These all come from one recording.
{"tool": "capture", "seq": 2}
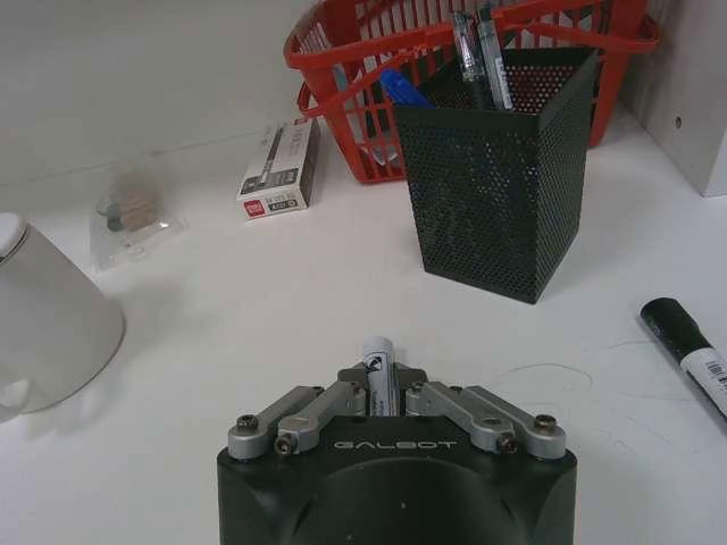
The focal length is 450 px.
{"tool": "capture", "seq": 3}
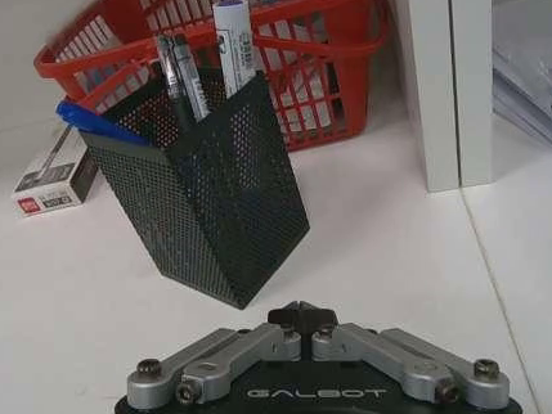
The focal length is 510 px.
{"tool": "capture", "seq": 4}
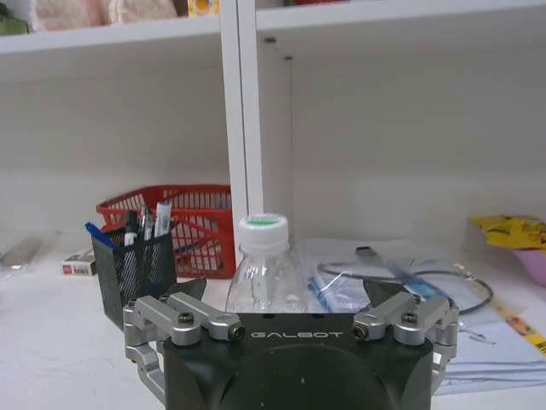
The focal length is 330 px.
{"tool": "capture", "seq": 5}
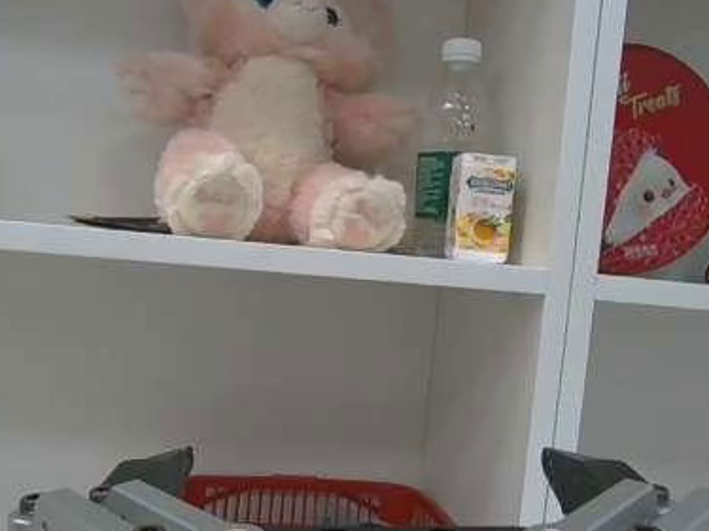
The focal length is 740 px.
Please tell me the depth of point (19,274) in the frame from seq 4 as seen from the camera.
55.7 centimeters.
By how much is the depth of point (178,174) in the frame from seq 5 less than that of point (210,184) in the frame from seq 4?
14.1 centimeters.
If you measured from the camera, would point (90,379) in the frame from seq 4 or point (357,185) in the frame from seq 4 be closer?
Point (90,379) in the frame from seq 4.
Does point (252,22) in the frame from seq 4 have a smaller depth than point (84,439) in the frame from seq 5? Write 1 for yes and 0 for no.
1
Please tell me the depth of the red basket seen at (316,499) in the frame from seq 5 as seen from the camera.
72.1 centimeters.
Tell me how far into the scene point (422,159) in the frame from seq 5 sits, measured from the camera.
61.2 centimeters.
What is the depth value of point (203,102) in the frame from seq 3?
27.7 centimeters.
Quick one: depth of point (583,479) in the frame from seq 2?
17.5 centimeters.
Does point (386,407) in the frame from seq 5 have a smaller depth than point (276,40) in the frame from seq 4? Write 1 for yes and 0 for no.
0
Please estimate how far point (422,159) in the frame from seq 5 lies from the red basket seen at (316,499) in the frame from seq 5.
34.9 centimeters.
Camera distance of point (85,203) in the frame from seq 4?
71.8 centimeters.
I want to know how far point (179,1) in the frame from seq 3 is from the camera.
46.6 centimeters.
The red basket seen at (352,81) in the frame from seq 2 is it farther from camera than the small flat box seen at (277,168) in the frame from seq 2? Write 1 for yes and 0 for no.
0
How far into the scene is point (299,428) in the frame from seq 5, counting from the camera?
72.5 centimeters.
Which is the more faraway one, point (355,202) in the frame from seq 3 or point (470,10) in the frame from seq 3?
Point (355,202) in the frame from seq 3.
